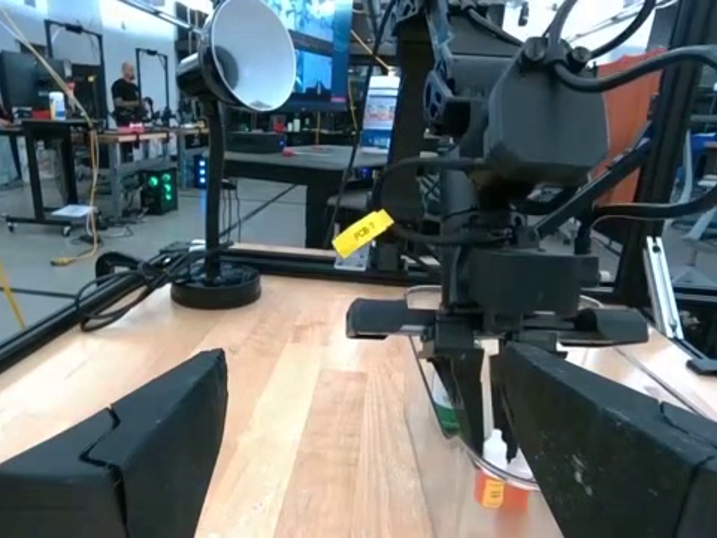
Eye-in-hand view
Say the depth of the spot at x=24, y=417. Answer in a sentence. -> In this image, the depth of the spot at x=24, y=417 is roughly 14.8 in.
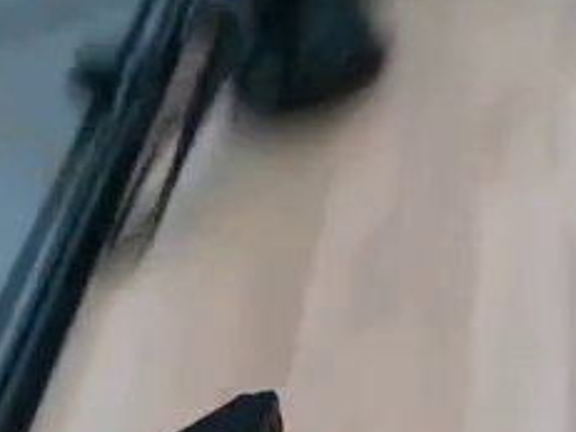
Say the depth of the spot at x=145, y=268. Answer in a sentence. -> In this image, the depth of the spot at x=145, y=268 is roughly 20.9 in.
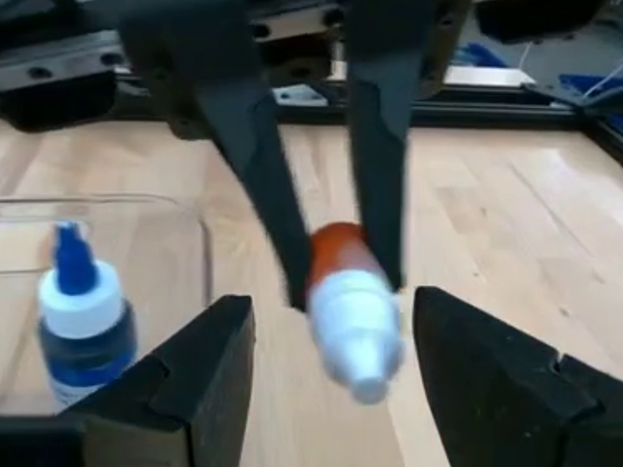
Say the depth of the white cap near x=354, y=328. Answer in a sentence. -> In this image, the depth of the white cap near x=354, y=328 is roughly 3.4 in.
